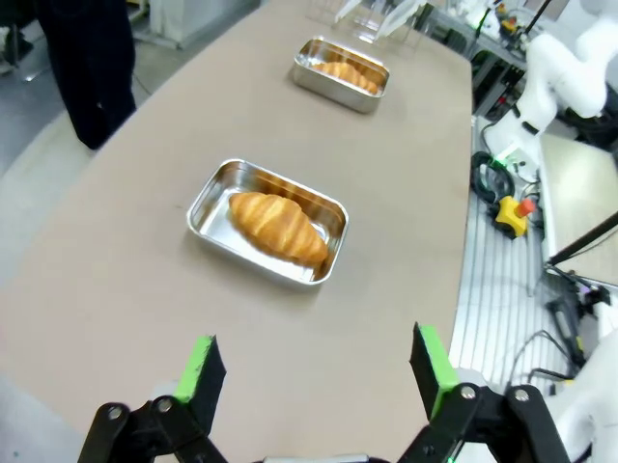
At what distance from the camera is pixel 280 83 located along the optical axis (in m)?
0.63

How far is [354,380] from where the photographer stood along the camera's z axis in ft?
1.34

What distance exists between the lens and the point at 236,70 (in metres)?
0.62

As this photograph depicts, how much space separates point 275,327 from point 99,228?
268 millimetres

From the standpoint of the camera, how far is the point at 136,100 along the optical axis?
1.66 m

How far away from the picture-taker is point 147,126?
50.5cm

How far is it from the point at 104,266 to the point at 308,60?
560 millimetres

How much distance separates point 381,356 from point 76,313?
391 millimetres

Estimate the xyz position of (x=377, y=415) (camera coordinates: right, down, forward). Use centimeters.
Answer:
(8.5, 22.3, 39.4)

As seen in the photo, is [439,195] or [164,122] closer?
[164,122]

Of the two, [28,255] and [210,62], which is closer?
[28,255]

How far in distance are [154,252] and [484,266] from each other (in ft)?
2.23

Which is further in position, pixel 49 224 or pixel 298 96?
pixel 298 96

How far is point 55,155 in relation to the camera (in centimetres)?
139.8

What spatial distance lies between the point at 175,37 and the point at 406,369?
2351mm

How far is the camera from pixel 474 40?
1340mm

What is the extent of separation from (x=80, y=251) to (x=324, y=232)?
337 mm

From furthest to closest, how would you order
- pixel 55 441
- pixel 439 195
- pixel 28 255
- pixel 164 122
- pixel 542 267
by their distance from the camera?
1. pixel 542 267
2. pixel 439 195
3. pixel 164 122
4. pixel 28 255
5. pixel 55 441

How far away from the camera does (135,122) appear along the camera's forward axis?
1.654 feet

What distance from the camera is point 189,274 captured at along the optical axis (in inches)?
16.47

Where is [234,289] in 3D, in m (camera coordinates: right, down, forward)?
(-0.093, 0.065, 0.425)

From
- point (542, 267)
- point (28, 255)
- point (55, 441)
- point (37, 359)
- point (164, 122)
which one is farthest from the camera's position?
point (542, 267)

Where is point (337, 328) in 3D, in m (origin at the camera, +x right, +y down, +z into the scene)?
(0.036, 0.117, 0.437)
